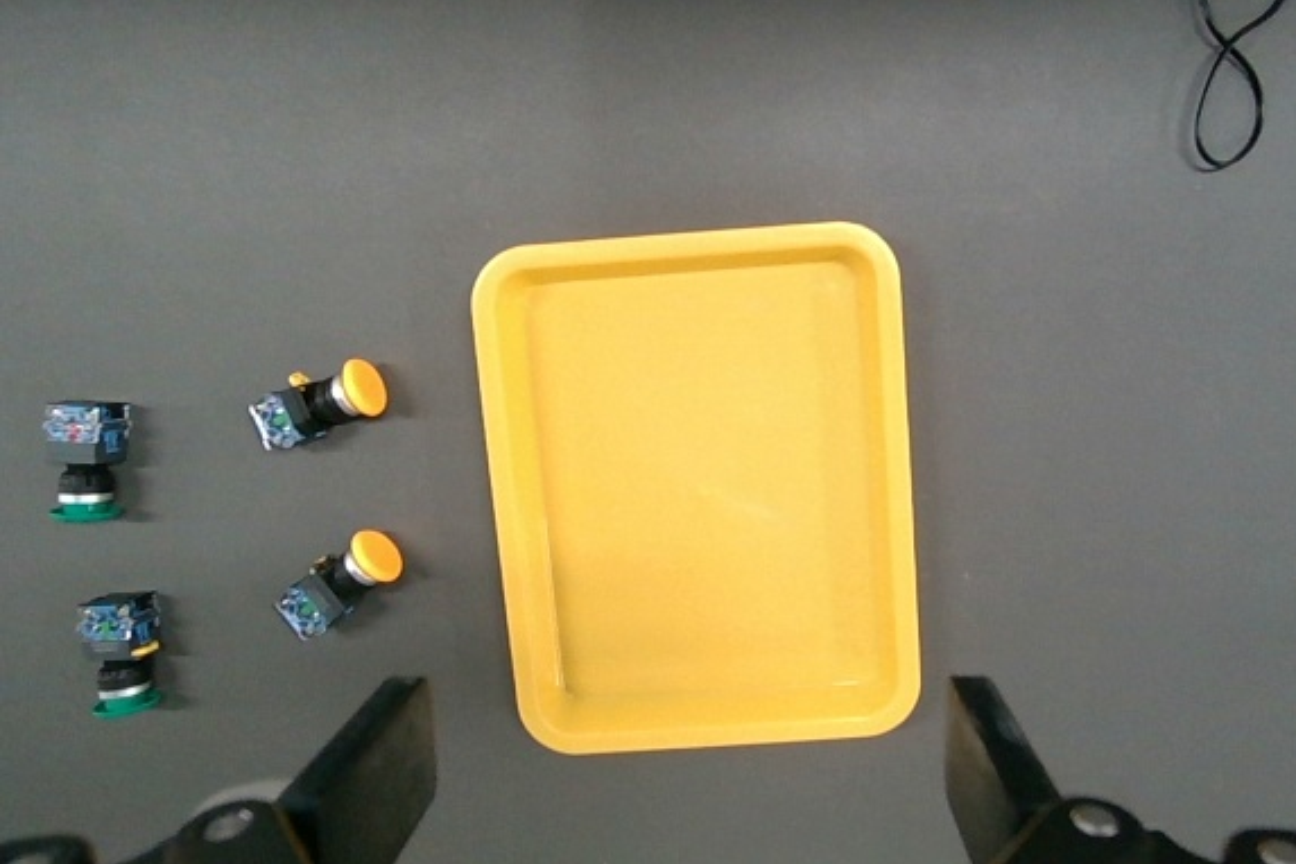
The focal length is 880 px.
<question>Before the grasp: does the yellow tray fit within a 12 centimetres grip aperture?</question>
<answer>No</answer>
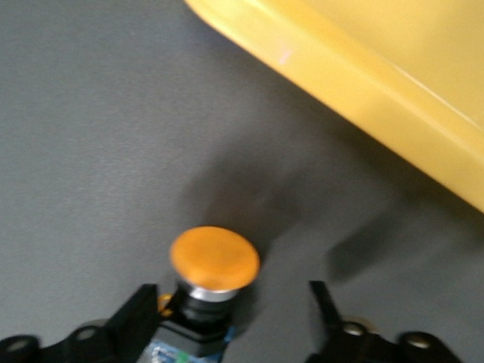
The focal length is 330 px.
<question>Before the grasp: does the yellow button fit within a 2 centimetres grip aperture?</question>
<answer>No</answer>
